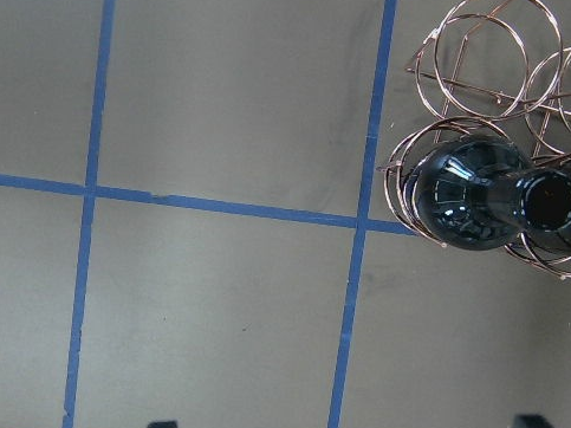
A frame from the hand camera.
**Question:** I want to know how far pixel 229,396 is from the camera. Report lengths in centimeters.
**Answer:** 50.3 centimeters.

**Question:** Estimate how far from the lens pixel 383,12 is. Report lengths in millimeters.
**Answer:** 472 millimeters.

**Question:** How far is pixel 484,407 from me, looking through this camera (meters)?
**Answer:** 0.491 meters.

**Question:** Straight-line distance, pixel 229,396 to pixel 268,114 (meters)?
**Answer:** 0.260 meters.

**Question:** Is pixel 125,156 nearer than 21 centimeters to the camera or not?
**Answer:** No.

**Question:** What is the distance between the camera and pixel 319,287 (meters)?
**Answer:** 0.492 meters.

